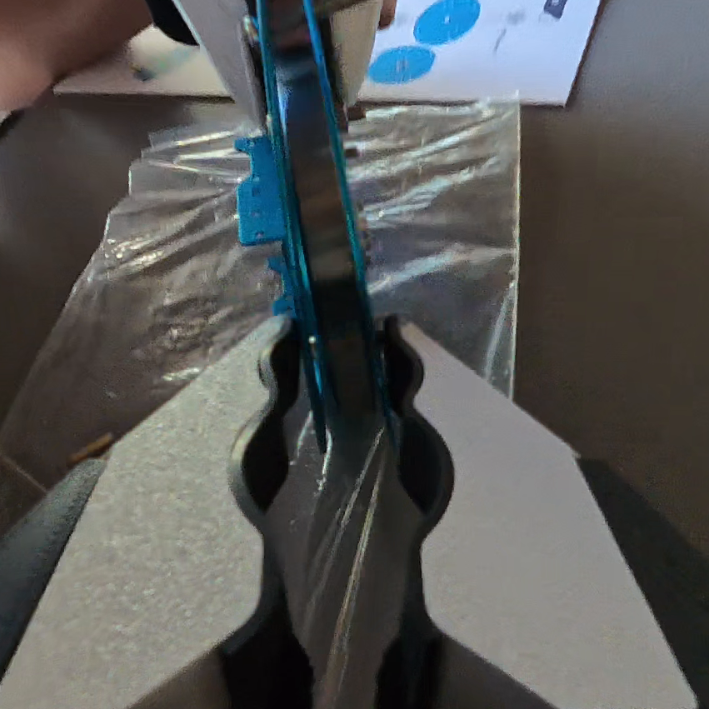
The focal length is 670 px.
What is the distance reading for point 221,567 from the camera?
0.252 ft

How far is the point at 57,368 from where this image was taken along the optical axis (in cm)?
24.8

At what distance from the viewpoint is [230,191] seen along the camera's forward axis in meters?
0.299

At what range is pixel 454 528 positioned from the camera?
0.269 ft

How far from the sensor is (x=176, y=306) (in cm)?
25.8

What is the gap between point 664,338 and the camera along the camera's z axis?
0.207 m

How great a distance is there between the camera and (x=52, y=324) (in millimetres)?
266
